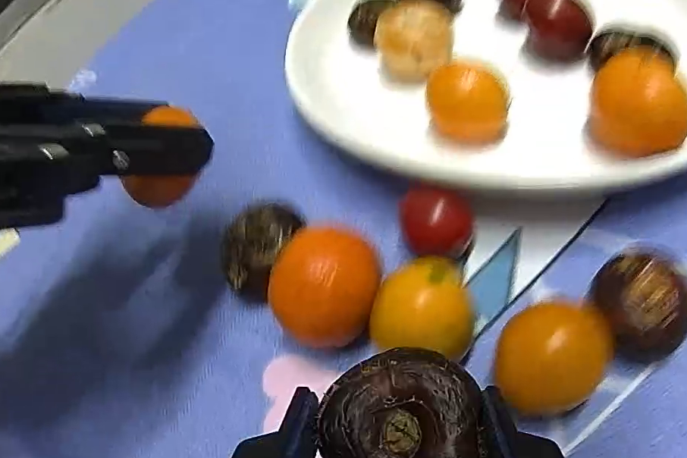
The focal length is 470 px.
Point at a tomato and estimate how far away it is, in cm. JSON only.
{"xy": [436, 218], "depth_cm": 17.0}
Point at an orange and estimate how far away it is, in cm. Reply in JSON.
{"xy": [322, 287], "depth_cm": 14.9}
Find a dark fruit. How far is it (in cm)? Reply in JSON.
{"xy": [398, 423], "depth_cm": 10.6}
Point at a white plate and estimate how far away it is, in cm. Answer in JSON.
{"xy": [378, 119], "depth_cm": 22.1}
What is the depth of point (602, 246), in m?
0.175
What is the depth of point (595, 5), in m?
0.237
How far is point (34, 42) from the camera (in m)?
0.813
